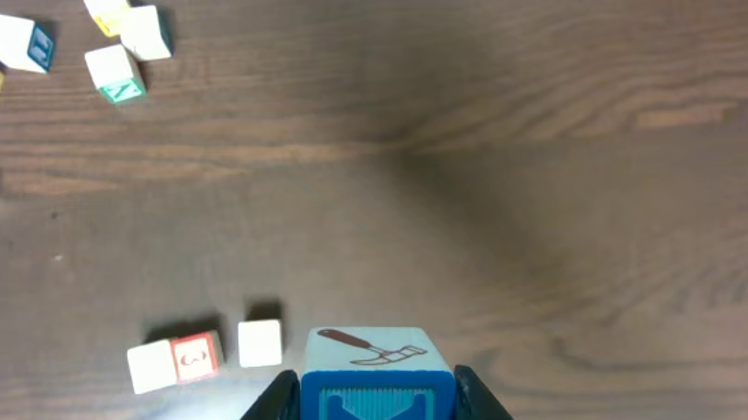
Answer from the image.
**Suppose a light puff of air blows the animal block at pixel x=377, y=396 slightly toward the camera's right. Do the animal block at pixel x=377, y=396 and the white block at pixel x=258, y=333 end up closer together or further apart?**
Further apart.

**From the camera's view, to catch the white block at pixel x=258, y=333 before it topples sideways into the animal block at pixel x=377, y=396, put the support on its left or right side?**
Right.

